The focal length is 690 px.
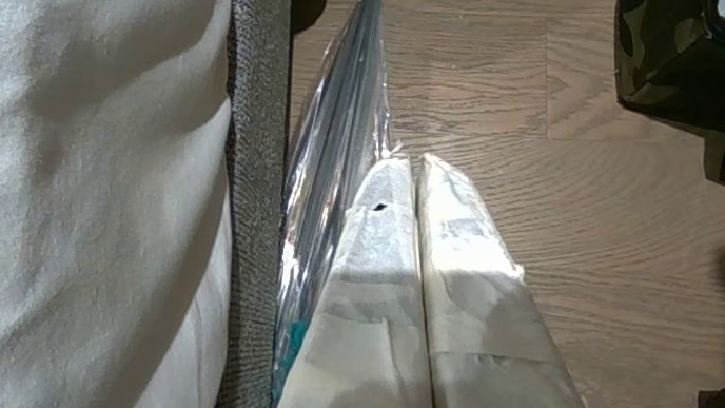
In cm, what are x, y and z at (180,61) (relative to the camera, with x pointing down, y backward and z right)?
(-5.6, -26.8, -7.1)

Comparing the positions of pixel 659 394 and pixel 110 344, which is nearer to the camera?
pixel 110 344

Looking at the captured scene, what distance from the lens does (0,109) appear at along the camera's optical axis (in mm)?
156

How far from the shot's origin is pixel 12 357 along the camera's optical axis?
0.157 m

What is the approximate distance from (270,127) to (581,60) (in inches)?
15.18

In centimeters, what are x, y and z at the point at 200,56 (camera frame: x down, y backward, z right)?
(-6.2, -28.9, -6.8)

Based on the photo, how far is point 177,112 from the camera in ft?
0.890

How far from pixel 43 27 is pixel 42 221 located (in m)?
0.049

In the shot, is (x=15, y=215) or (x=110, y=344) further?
(x=110, y=344)

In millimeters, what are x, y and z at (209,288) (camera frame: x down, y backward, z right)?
(39, -311, -70)

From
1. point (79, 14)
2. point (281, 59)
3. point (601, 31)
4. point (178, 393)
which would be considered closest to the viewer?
point (79, 14)

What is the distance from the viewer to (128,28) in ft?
0.707

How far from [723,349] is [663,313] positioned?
6.6 cm

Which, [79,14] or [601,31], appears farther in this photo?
[601,31]

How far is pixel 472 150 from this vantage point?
2.322 ft

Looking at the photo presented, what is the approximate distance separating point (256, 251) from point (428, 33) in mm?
386

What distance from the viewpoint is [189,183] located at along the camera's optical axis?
278 mm

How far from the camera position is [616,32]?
2.376ft

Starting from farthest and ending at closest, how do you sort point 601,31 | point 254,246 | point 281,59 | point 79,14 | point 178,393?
point 601,31
point 281,59
point 254,246
point 178,393
point 79,14

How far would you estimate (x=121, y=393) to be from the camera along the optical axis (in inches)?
8.29

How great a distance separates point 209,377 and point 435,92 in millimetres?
480

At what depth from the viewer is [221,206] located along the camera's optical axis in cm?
33.4

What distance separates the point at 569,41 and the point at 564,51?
12mm
